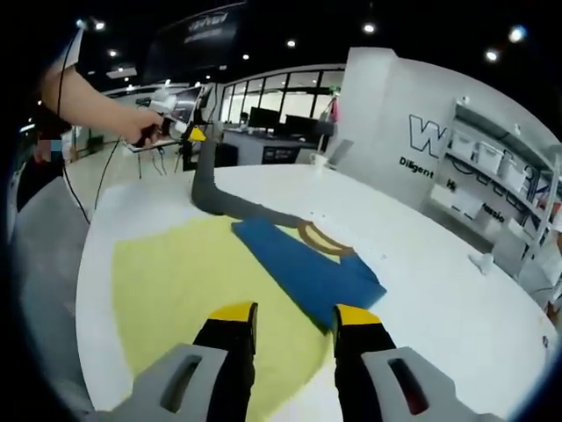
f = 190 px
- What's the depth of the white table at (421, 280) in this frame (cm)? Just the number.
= 33.2
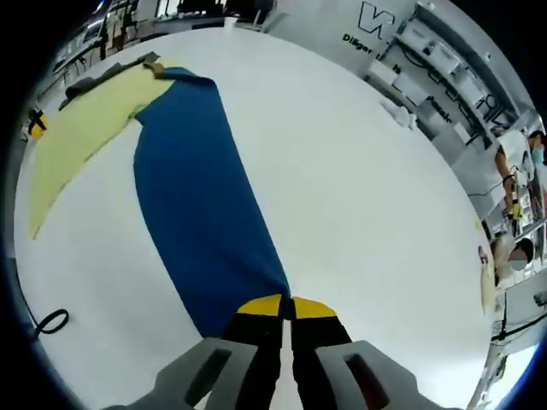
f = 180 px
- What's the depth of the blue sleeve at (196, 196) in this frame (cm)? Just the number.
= 13.8
